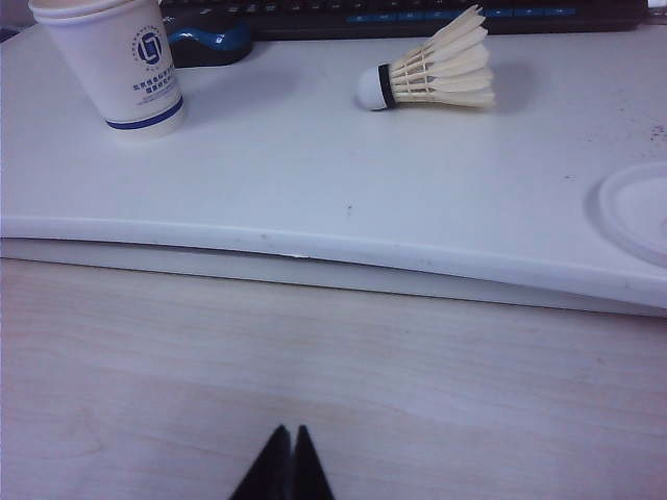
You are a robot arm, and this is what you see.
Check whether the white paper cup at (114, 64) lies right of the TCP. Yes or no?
no

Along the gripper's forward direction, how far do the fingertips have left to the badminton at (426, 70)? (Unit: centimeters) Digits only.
24.9

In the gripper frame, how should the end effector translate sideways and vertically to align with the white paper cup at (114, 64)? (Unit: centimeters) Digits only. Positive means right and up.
-13.2, 2.6

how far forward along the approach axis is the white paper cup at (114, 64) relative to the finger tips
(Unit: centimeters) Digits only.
23.9

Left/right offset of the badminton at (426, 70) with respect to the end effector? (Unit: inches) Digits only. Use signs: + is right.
2.3

